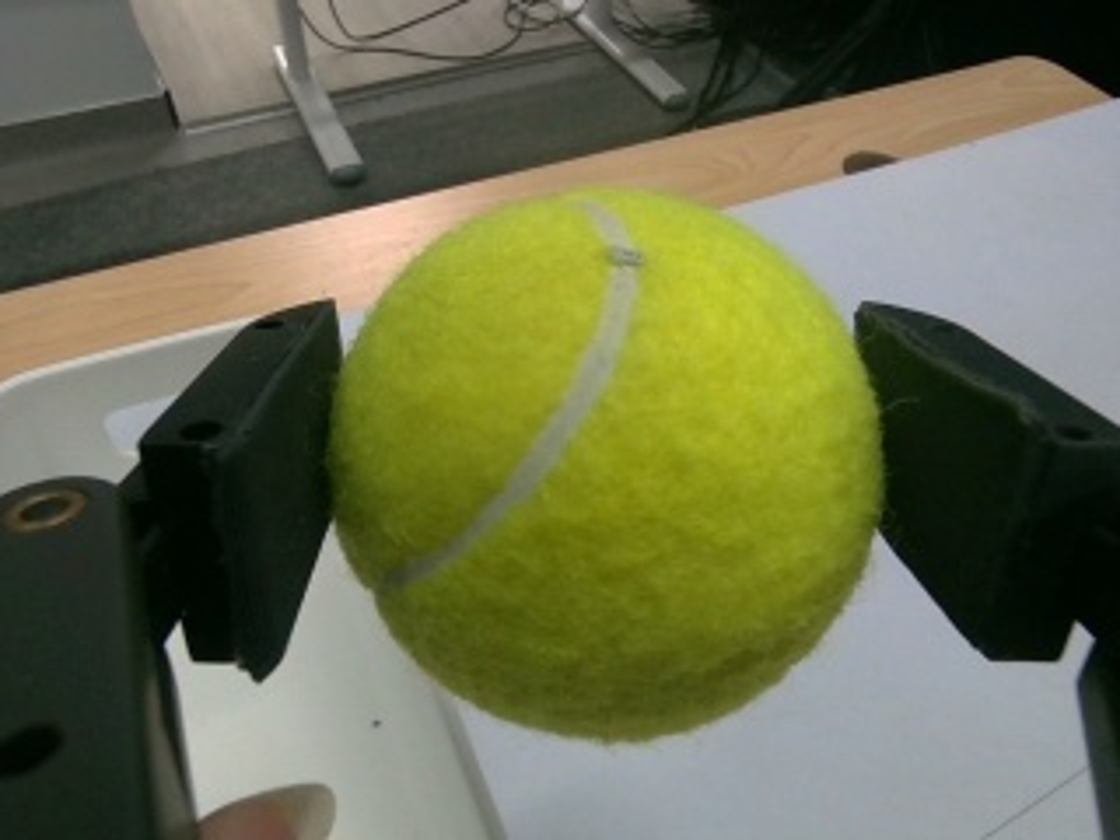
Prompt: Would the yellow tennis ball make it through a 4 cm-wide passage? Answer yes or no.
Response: no

